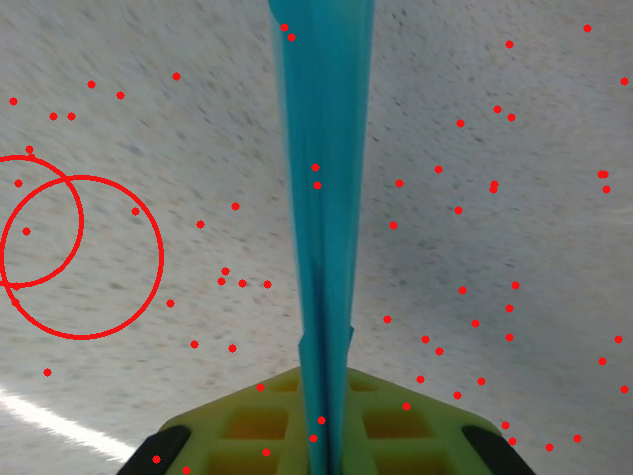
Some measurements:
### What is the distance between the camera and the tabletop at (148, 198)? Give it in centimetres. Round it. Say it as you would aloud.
Twenty-one centimetres

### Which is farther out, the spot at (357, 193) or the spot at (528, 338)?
The spot at (528, 338)

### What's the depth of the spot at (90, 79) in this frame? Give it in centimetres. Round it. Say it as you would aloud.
Twenty centimetres

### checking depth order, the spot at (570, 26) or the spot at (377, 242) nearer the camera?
The spot at (377, 242)

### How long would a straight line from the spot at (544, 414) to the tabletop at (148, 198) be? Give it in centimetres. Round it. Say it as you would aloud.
Thirty-five centimetres

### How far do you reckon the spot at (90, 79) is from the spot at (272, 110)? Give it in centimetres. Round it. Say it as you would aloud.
Ten centimetres

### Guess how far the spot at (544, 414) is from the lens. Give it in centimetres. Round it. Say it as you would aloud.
Thirty-three centimetres

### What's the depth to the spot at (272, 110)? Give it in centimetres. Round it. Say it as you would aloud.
Twenty-four centimetres

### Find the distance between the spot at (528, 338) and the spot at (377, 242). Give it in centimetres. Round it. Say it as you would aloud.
Seventeen centimetres

